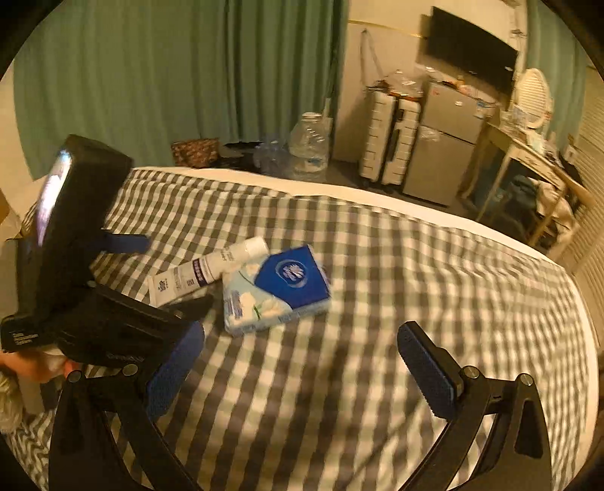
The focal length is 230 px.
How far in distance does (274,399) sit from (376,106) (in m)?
1.345

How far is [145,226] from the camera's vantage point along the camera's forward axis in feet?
0.708

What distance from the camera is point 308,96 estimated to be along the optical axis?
4.778ft

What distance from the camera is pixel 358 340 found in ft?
0.464

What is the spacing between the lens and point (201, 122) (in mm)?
1401

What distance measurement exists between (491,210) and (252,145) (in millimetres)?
1901

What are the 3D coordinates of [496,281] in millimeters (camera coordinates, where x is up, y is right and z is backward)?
(-26, 180, -159)

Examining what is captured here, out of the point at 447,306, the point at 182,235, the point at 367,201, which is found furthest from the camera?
the point at 367,201

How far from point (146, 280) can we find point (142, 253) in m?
0.036

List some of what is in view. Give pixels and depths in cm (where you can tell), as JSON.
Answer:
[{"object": "tissue pack", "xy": [277, 289], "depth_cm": 14.6}, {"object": "small fridge", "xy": [446, 143], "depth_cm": 106.2}, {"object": "tube", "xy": [211, 266], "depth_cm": 17.4}, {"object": "white suitcase", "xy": [389, 141], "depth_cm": 118.1}, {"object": "cluttered desk", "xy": [535, 159]}]

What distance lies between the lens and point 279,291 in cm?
14.5

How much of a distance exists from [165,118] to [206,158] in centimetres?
43.8

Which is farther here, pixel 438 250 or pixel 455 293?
pixel 438 250

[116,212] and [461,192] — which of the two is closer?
[116,212]

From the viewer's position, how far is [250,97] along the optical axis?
1.523 meters

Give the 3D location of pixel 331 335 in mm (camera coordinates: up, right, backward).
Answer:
(-54, 19, -144)

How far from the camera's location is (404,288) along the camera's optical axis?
153 millimetres

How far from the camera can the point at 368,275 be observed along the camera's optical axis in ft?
0.540
